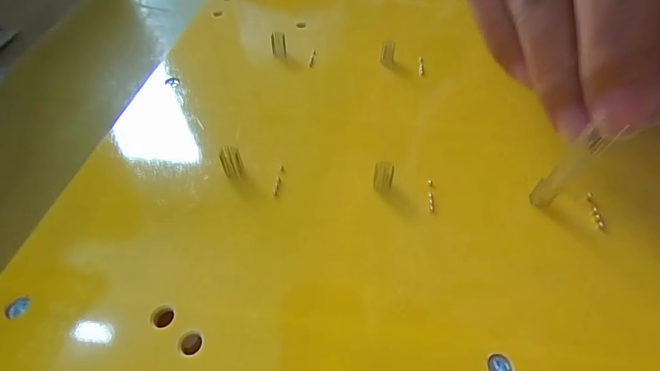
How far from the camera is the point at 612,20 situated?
75 millimetres

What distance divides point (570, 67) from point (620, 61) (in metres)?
0.012

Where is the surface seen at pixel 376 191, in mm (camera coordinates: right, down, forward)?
(15, 2, 107)

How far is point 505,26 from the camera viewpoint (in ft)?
0.316

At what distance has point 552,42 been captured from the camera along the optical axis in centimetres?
8.8

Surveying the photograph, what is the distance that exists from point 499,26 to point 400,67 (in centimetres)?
5.6

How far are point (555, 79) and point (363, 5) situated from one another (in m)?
0.139

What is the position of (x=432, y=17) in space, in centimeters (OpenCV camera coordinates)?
(6.1, -9.9, 20.1)

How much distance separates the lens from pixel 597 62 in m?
0.079

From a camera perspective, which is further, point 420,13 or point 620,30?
point 420,13

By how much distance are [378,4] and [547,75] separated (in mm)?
134

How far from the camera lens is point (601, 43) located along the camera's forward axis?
77mm

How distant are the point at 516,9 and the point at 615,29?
2.4 cm

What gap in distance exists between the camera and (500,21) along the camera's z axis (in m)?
0.096

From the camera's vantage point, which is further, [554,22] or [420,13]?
[420,13]

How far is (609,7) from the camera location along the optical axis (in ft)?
0.243

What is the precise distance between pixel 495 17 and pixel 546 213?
59 millimetres

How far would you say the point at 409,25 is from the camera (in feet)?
0.668

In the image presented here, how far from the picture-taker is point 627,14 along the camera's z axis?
0.240 feet

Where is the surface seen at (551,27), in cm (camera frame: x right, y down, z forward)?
(5.6, -4.0, 8.7)
